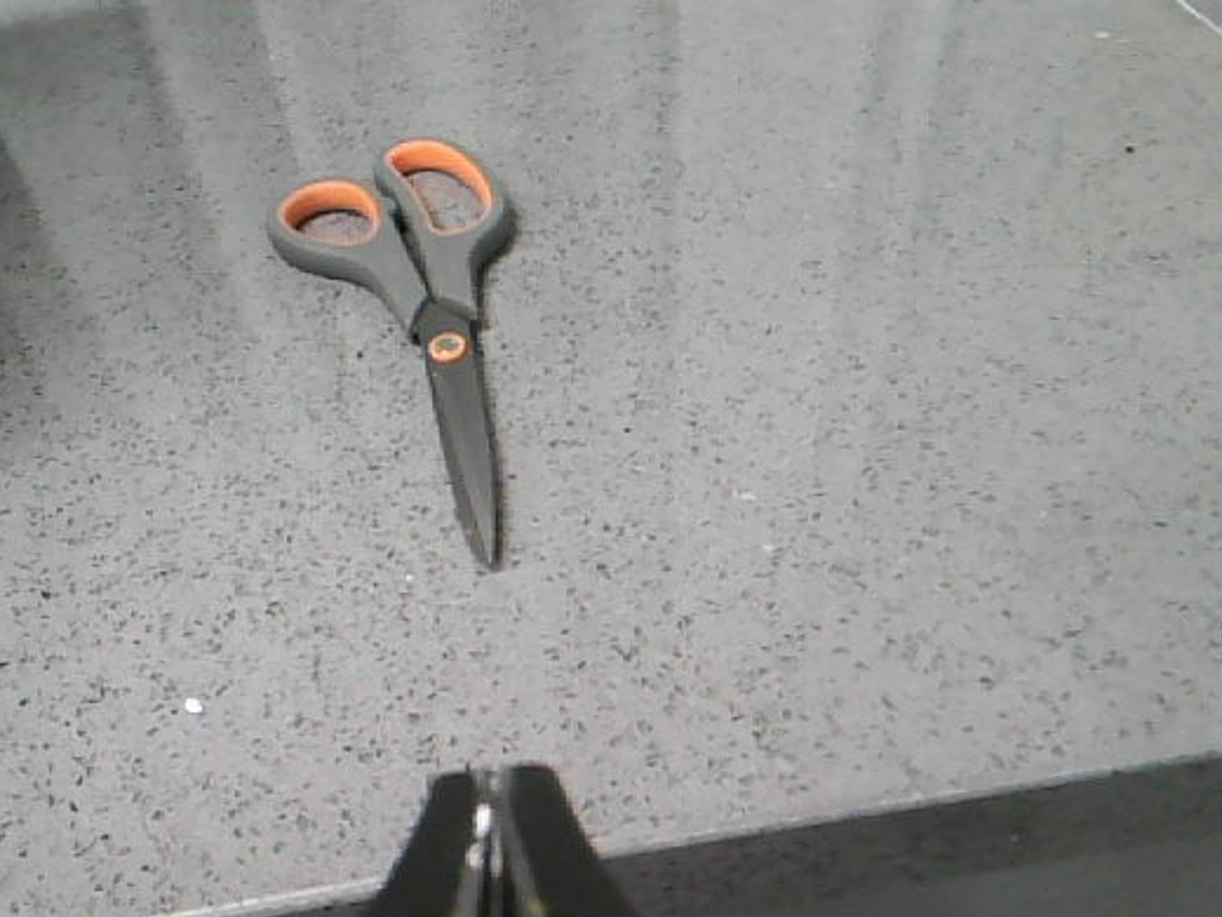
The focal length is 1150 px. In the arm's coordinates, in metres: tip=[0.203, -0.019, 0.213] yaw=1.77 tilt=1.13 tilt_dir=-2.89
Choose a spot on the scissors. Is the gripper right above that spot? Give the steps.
Scissors: at (433, 295)
Where the gripper would land: below the image
Offset right in the image ≈ -0.026 m
Offset up in the image ≈ 0.241 m
Image right, in the arm's axes = (cos(yaw), sin(yaw)) = (cos(1.77), sin(1.77)) = (-0.198, 0.980)
Image up, in the arm's axes = (-sin(yaw), cos(yaw)) = (-0.980, -0.198)
Move = offset right * image right + offset up * image up = -0.026 * (-0.198, 0.980) + 0.241 * (-0.980, -0.198) = (-0.231, -0.073) m
New position = tip + move = (0.203, -0.019) + (-0.231, -0.073) = (-0.028, -0.092) m
Length of the move = sqrt((-0.231)^2 + (-0.073)^2) = 0.242 m
Lined up (within 0.02 m)? 0.242 >= 0.02, so no
